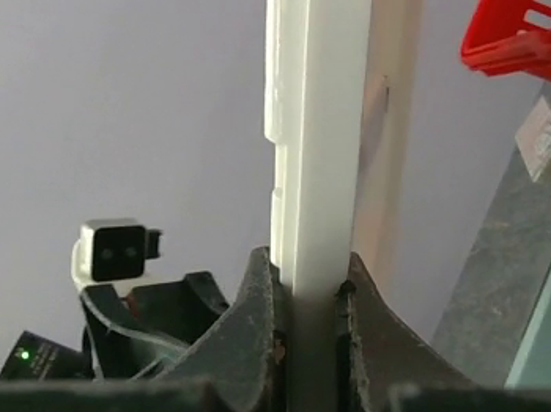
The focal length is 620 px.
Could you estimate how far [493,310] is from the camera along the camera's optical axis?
723 millimetres

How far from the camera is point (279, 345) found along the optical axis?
9.1 cm

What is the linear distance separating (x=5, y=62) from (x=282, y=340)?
2.738 feet

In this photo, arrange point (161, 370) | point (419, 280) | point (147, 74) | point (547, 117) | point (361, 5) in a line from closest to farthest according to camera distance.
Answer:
point (361, 5)
point (161, 370)
point (547, 117)
point (147, 74)
point (419, 280)

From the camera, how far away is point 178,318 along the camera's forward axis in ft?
1.44

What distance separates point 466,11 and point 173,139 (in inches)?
17.88

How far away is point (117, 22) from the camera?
2.708ft

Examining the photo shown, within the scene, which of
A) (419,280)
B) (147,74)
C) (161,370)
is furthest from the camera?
(419,280)

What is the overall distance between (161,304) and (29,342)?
0.11 meters

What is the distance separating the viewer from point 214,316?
0.43 metres

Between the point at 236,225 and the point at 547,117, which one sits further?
the point at 236,225

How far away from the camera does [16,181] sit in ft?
2.77

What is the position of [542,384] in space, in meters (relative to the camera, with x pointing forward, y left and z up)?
(0.388, -0.173, -0.116)

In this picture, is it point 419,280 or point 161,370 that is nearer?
point 161,370

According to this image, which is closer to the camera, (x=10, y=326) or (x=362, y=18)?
(x=362, y=18)

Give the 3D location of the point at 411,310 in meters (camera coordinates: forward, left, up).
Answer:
(0.925, -0.207, -0.158)

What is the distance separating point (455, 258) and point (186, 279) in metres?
0.57

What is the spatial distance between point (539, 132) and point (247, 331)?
707 mm

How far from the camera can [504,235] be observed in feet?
2.50

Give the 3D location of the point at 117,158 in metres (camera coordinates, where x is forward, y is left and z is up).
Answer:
(0.852, 0.213, 0.065)

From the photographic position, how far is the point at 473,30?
431 millimetres

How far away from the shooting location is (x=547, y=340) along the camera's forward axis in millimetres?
388

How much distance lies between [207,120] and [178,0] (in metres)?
0.16
